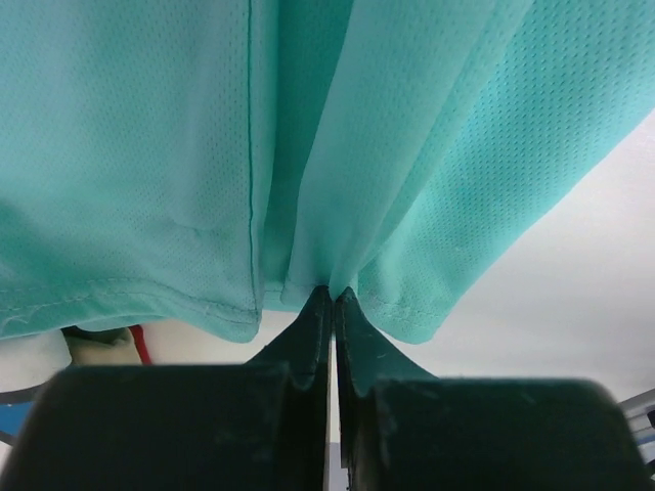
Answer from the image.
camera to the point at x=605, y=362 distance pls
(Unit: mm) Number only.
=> 222
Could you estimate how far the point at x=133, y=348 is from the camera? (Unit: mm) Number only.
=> 178
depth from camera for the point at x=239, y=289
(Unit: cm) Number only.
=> 14.6
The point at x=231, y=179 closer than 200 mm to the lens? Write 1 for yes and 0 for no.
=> 1
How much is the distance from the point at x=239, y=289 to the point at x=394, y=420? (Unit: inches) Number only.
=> 4.8
